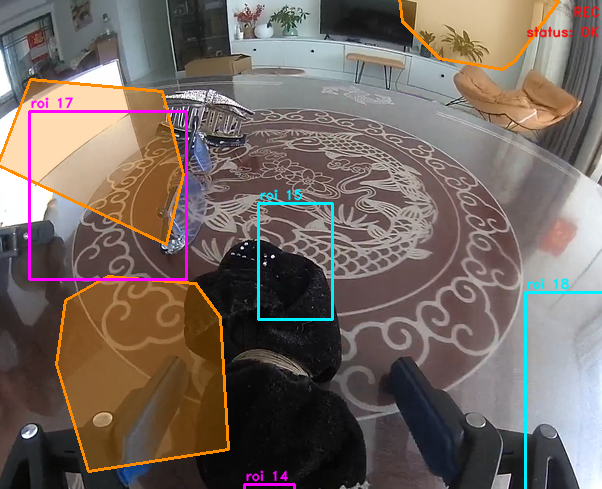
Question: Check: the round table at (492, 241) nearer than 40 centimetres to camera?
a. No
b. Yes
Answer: b. Yes

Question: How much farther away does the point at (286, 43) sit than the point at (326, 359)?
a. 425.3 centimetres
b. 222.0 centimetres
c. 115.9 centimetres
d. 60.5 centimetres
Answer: b. 222.0 centimetres

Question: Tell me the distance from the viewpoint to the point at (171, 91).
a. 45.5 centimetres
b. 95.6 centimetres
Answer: a. 45.5 centimetres

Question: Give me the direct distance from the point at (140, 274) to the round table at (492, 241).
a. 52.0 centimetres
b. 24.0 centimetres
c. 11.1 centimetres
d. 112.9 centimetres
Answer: b. 24.0 centimetres

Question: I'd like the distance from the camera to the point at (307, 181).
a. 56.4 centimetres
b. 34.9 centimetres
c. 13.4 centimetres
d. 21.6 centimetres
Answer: d. 21.6 centimetres

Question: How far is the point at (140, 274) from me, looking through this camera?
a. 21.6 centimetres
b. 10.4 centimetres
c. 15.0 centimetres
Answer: c. 15.0 centimetres

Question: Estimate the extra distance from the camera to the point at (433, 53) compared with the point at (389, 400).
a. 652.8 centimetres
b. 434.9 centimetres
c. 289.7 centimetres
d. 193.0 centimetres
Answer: d. 193.0 centimetres

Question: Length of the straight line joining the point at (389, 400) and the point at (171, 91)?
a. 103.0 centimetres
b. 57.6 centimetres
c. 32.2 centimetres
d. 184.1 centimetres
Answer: b. 57.6 centimetres

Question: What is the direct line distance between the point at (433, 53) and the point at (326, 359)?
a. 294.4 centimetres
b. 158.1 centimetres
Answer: a. 294.4 centimetres

